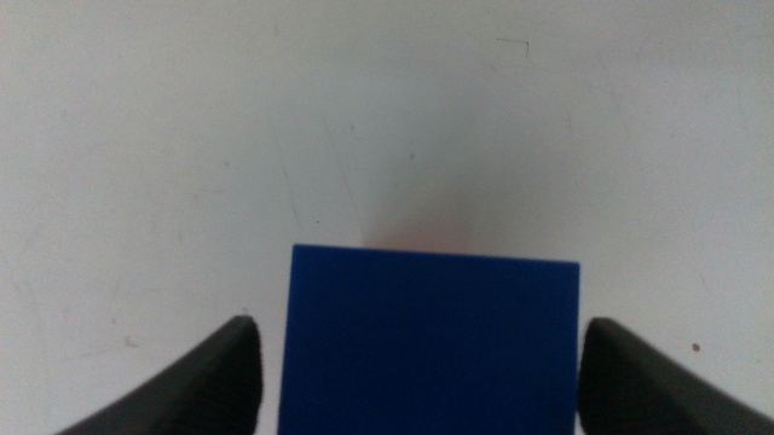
Estimate the straight-line distance from the gripper tips to the blue cube.
1.2cm in a straight line.

